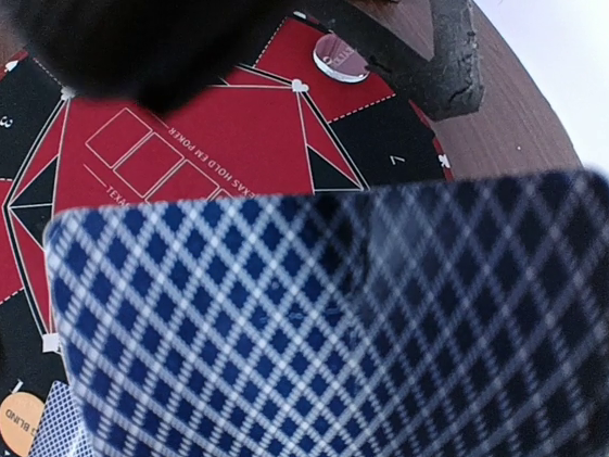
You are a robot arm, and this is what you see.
Which object has the greater depth, the whitish chip seen at (338, 58) or the surface at (32, 342)? Tell me briefly. -> The whitish chip seen at (338, 58), I'd say.
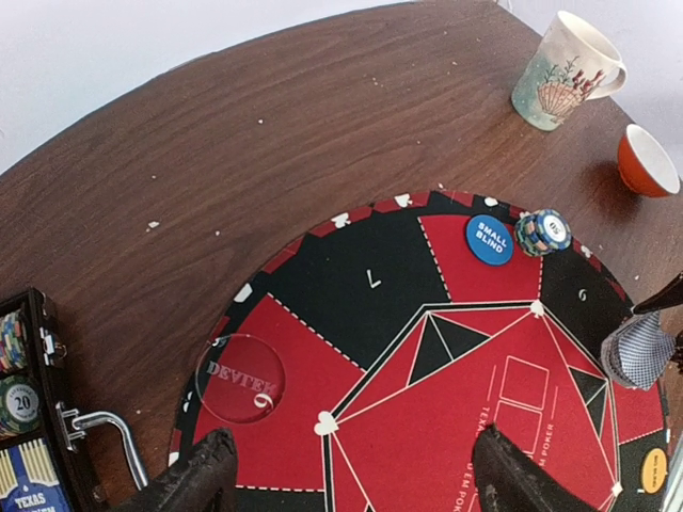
Which object has the greater depth, the blue small-blind button seen at (489, 239) or the surface at (323, 75)? Tell me briefly. -> The surface at (323, 75), I'd say.
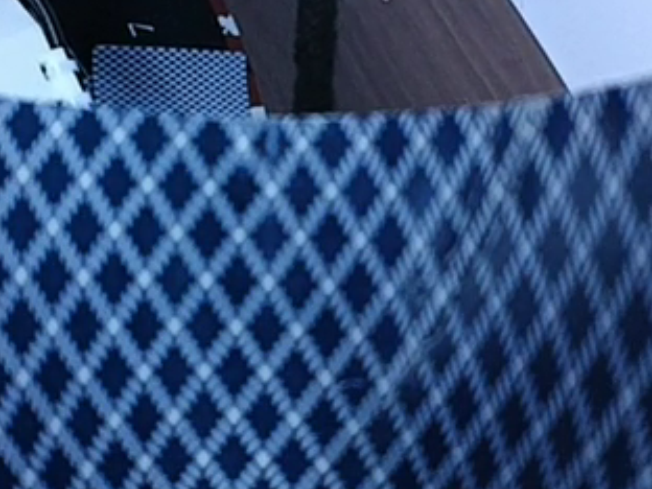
Which object has the greater depth, the surface at (226, 63) or the surface at (592, 24)? Tell me briefly. -> The surface at (592, 24), I'd say.
